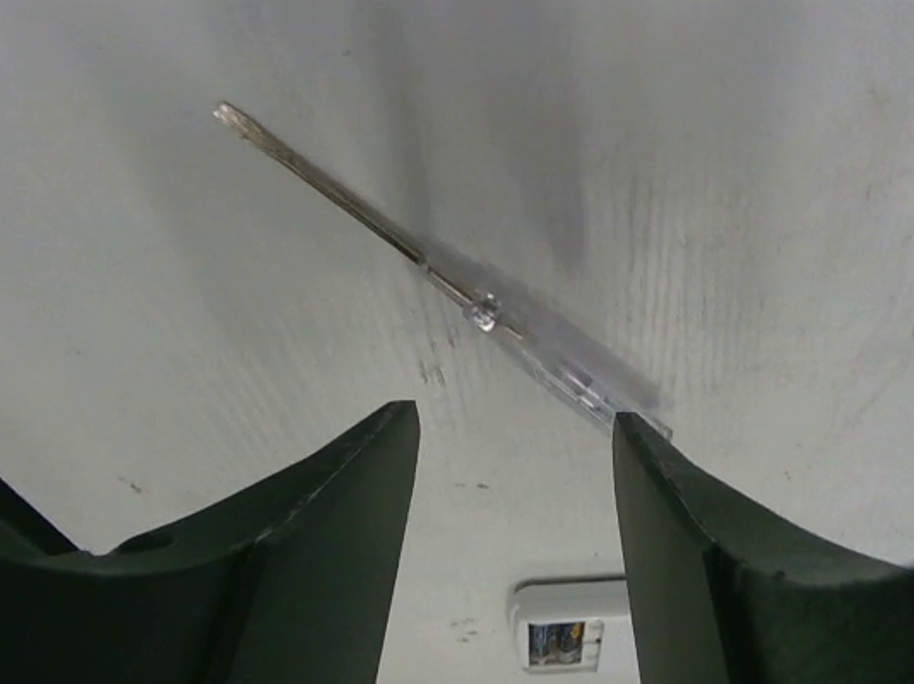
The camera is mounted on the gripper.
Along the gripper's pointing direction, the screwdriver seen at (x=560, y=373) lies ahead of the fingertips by 2.6 cm.
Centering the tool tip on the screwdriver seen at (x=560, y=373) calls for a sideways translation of 1.2 cm to the right.
